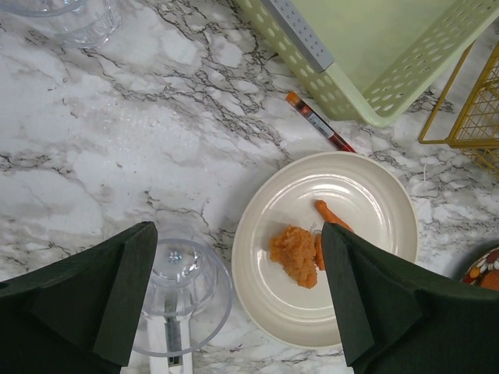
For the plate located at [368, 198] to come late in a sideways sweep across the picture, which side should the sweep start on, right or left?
left

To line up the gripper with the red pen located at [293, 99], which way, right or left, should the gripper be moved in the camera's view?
right

